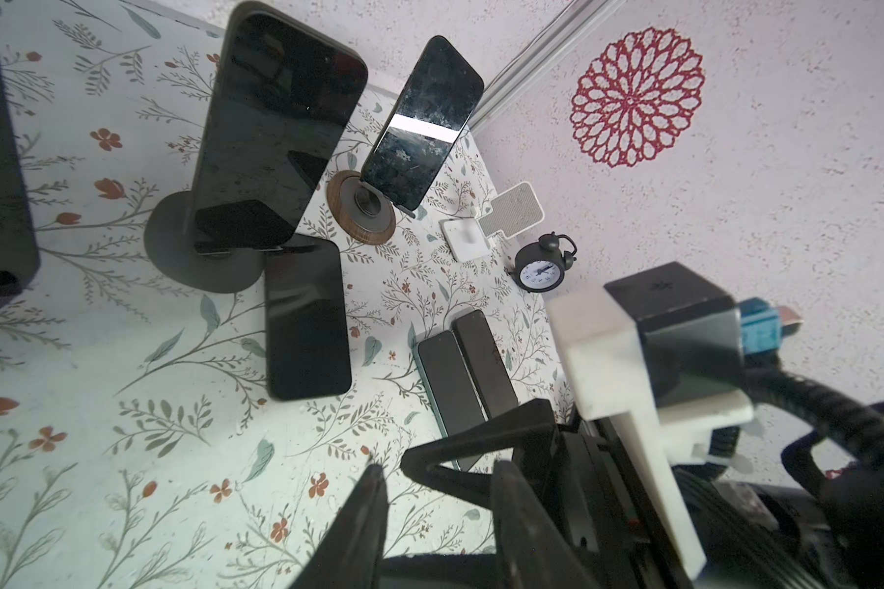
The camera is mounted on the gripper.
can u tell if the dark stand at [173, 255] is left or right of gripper left
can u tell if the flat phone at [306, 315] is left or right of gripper left
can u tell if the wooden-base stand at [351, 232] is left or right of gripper left
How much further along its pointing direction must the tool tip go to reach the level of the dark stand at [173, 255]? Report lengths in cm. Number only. 17.4
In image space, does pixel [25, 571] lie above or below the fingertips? below
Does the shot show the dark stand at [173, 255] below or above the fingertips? above
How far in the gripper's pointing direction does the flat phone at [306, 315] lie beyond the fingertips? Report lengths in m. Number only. 0.203
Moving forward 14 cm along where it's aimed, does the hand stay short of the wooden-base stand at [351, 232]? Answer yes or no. yes
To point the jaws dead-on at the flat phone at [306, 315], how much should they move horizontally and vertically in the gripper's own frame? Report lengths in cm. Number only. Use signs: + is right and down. [-12.3, 6.7]
